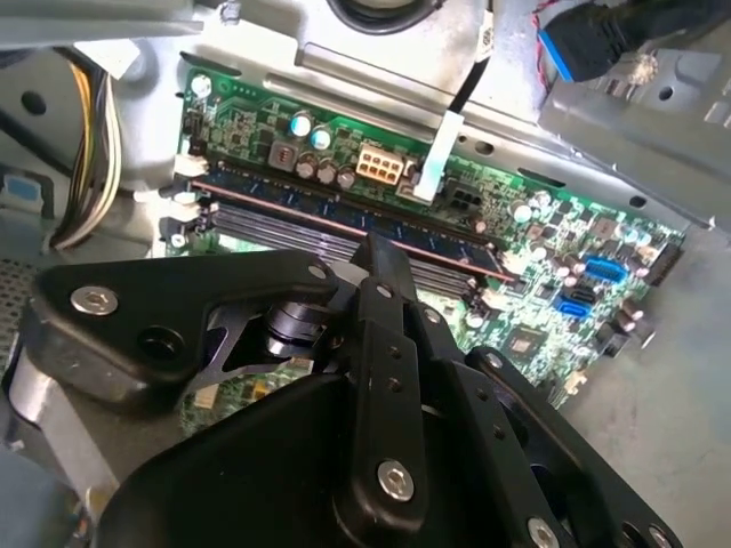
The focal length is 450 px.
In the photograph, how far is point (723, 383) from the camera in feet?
0.630

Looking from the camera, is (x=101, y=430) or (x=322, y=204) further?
(x=322, y=204)

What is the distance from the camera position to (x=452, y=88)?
0.662 feet

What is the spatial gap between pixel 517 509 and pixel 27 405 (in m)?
0.076

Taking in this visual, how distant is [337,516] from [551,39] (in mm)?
162

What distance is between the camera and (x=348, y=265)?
0.441ft

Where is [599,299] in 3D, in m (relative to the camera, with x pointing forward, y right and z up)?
(0.239, 0.125, -0.014)

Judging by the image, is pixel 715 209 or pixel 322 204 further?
pixel 322 204

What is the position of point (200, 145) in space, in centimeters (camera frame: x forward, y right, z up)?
(19.1, -7.0, 5.4)

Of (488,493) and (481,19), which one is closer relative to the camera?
(488,493)

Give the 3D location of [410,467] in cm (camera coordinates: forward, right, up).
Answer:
(6.5, 0.7, -2.8)

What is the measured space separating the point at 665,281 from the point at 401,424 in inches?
8.68

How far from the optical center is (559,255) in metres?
0.227

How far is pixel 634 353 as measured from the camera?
0.241 metres

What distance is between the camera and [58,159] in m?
0.208

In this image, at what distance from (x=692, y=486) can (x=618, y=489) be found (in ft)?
0.499

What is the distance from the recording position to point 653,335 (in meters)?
0.231

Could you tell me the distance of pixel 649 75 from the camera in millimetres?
130

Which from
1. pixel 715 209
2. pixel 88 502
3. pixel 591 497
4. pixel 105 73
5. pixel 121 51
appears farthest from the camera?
pixel 105 73

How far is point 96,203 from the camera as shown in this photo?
0.663 ft

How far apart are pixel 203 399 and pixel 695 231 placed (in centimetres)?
27.7

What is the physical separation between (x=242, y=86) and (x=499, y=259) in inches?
5.31

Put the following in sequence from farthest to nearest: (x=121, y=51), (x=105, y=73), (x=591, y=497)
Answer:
1. (x=105, y=73)
2. (x=121, y=51)
3. (x=591, y=497)
